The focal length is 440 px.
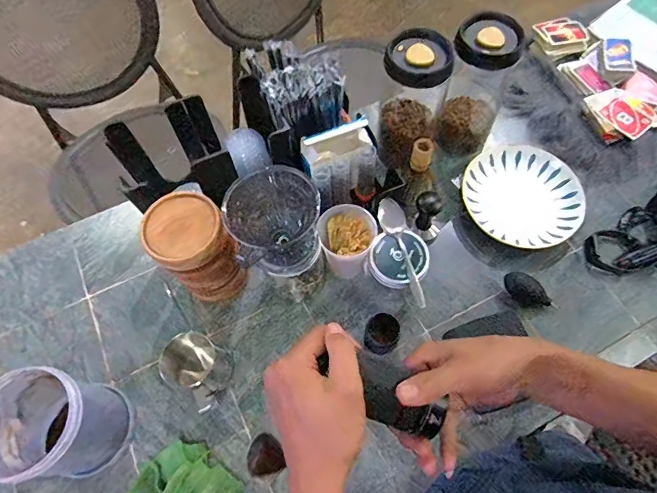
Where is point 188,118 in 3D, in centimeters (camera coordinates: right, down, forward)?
(-20.0, -18.4, 63.5)

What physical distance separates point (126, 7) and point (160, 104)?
25.3 centimetres

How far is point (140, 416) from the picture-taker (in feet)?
2.084

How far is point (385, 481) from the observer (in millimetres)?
589

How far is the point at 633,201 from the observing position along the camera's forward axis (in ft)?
2.508

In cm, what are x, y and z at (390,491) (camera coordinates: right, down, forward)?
(8.4, 33.0, 58.5)

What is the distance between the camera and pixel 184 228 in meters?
0.549

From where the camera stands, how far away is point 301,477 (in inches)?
13.25

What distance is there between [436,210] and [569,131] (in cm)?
35.4

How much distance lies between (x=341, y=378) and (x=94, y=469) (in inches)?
17.93

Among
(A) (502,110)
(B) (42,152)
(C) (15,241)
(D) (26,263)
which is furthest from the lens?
(B) (42,152)

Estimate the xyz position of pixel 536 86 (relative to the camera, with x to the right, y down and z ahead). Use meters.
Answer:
(0.426, -0.326, 0.870)

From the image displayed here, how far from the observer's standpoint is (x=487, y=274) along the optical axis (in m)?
0.710

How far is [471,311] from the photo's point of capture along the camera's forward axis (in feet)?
2.253

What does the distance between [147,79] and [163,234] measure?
2.755ft

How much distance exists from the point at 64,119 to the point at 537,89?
1147 millimetres

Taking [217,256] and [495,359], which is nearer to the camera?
[495,359]

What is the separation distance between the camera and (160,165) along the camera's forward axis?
4.333 feet

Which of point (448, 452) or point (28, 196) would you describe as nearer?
point (448, 452)

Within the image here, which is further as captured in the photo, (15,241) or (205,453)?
(15,241)

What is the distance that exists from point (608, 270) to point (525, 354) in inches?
16.92

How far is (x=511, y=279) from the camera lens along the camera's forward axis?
2.213ft

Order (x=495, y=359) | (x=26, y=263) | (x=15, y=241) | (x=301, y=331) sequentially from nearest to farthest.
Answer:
(x=495, y=359) → (x=301, y=331) → (x=26, y=263) → (x=15, y=241)
